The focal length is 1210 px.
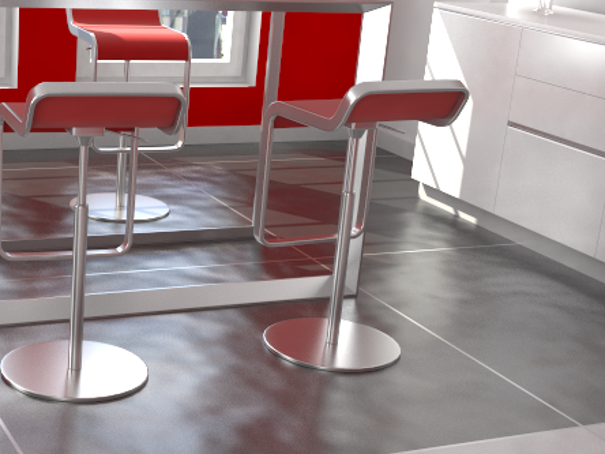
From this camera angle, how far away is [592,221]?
4.63 meters

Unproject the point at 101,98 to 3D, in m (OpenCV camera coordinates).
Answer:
(-0.49, -0.31, 2.93)

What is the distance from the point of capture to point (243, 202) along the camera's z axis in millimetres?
5294

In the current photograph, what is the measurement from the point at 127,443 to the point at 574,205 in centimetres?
235

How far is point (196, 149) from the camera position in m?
6.23

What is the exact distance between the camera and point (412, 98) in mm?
3381

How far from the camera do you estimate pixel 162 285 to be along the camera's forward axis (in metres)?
4.12

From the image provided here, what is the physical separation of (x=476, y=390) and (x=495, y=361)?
0.26 meters

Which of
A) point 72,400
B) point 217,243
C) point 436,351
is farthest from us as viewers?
point 217,243

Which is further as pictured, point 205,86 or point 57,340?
point 205,86

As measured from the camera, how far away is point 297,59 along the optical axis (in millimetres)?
6514

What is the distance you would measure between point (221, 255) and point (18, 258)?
1.28 m

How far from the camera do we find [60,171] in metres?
5.53

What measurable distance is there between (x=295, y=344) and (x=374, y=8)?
3.68 feet

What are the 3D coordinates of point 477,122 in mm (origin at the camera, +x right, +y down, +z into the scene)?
(719, -433, 5182)

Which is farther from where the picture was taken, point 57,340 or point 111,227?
point 111,227

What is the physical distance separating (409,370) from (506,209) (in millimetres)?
1592

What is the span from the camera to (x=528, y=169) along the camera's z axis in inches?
194

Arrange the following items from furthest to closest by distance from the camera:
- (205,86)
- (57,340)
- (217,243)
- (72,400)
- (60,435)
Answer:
1. (205,86)
2. (217,243)
3. (57,340)
4. (72,400)
5. (60,435)

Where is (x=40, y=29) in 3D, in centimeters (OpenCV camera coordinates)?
(-126, -95, 577)

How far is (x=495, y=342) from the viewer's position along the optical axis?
12.9 ft

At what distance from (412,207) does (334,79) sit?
1.42m
